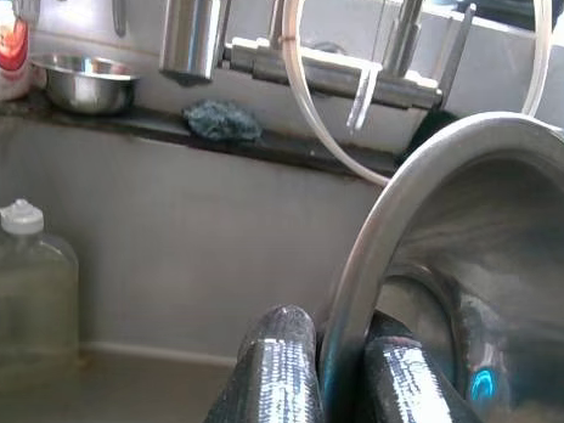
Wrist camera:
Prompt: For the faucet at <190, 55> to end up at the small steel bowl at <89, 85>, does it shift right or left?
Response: left

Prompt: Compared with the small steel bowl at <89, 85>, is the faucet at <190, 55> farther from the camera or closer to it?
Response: closer

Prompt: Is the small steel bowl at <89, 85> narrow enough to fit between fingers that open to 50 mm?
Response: nope

